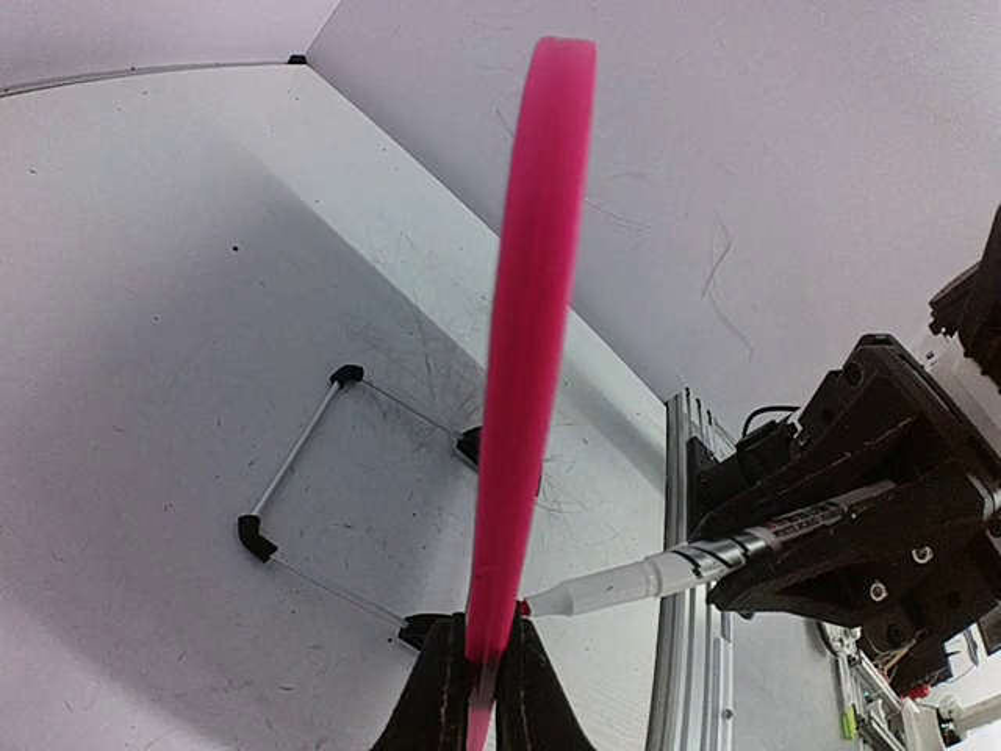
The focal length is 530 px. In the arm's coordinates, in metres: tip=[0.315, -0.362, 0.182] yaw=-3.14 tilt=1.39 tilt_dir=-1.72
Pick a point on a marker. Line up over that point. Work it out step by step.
Marker: at (693, 564)
Where the gripper would land: (238, 725)
Error right in the image ≈ 0.038 m
Error up in the image ≈ 0.016 m
Image right, in the arm's axes = (cos(yaw), sin(yaw)) = (cos(-3.14), sin(-3.14)) = (-1.000, -0.002)
Image up, in the arm's axes = (-sin(yaw), cos(yaw)) = (0.002, -1.000)
Move = error right × image right + error up × image up = 0.038 × (-1.000, -0.002) + 0.016 × (0.002, -1.000) = (-0.038, -0.016) m
Target = tip + move = (0.315, -0.362) + (-0.038, -0.016) = (0.277, -0.378) m
Length of the move = √((-0.038)² + (-0.016)²) = 0.041 m
Lined up before moving (within 0.02 m)? 0.041 ≥ 0.02, so no
